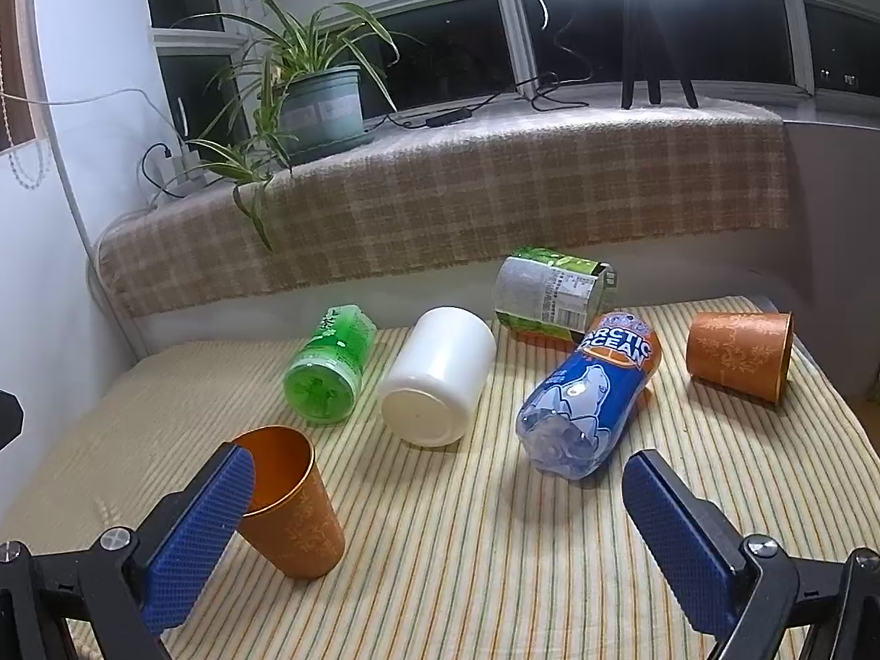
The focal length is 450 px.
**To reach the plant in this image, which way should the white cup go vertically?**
Up.

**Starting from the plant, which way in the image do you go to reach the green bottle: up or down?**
Down.

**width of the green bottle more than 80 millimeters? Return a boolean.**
False

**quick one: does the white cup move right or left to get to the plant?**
Left.

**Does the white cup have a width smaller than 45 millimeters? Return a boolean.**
False

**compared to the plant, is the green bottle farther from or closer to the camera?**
Closer.

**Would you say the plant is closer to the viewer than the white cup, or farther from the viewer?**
Farther.

